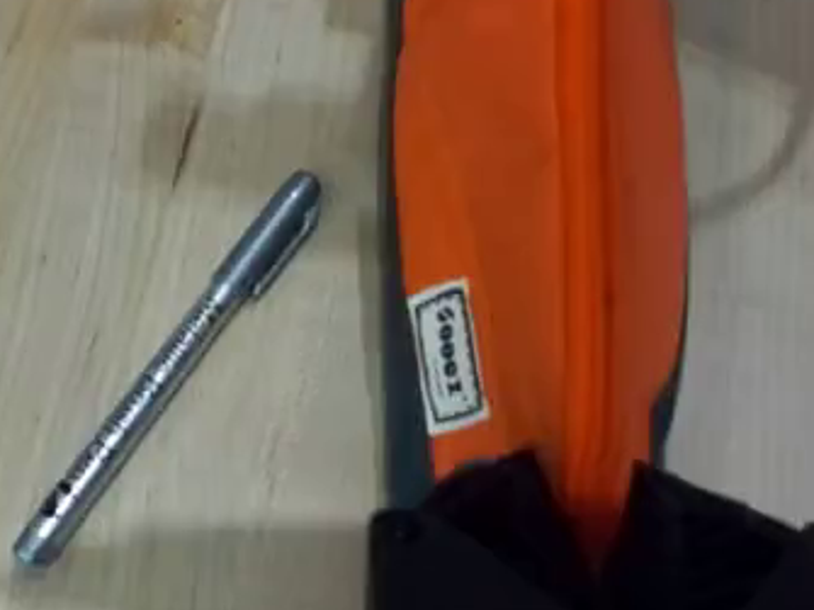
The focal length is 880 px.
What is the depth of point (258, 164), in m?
0.285
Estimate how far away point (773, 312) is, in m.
0.277
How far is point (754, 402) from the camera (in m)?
0.269
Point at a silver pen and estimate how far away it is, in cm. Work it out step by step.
Position in the image: (285, 222)
Opposite edges: (23, 565), (317, 181)
Size in pixels = √((317 − 23)² + (565 − 181)²) = 484 px
Physical size ≈ 14.2 cm
Depth = focal length × physical size ÷ size in pixels = 880 × 14.2 ÷ 484 = 25.8 cm
